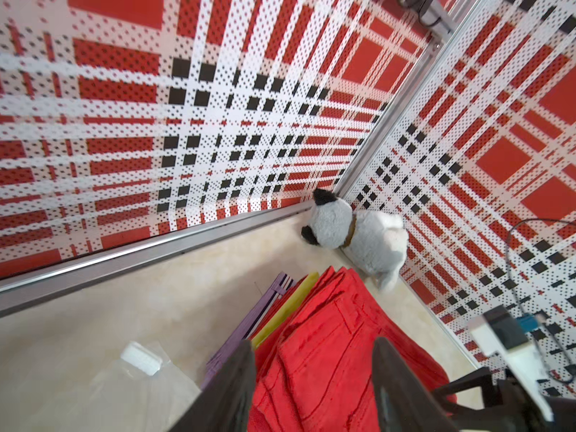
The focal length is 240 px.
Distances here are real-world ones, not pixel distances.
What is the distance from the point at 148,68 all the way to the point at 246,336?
0.350 meters

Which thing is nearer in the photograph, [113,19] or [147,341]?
[113,19]

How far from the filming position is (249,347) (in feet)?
0.292

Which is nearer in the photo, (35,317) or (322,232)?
(35,317)

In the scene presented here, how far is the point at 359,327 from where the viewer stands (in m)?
0.351

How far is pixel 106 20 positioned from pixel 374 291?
58.7cm

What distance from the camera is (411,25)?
1.400ft

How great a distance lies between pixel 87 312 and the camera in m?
0.344

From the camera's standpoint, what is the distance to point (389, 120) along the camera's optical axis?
0.598 m

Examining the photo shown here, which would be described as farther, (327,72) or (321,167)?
(321,167)

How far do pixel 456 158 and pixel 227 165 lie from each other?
20.08 inches

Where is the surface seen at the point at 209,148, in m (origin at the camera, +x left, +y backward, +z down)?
(0.123, -0.402, -0.103)

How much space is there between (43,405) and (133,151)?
10.88 inches

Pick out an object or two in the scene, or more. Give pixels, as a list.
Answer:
- small white clip (141,358)

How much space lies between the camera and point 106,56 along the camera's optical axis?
243 millimetres

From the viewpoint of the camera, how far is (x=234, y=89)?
345 millimetres

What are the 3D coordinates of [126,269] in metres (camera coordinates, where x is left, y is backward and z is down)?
(0.251, -0.406, 0.078)

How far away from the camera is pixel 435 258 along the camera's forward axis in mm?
614
